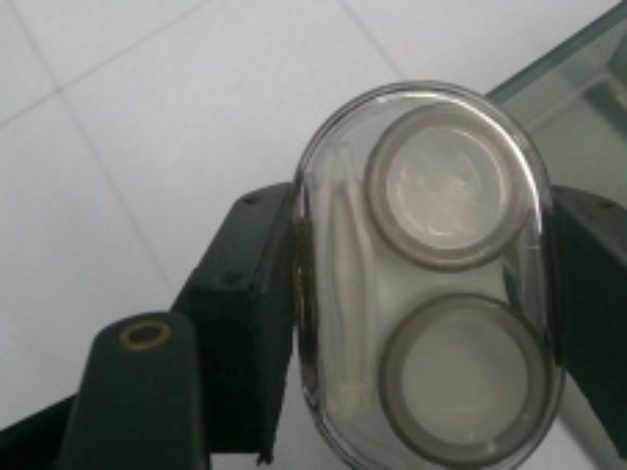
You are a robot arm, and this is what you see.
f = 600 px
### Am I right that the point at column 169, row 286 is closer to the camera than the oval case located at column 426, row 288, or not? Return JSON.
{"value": false}

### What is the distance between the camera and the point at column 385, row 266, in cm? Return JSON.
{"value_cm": 7.9}

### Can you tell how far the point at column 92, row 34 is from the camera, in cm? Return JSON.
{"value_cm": 20.4}

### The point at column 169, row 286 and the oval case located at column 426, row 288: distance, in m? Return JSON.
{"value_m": 0.113}

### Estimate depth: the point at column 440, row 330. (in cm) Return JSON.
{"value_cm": 7.7}

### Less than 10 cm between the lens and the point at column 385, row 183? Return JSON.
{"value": true}

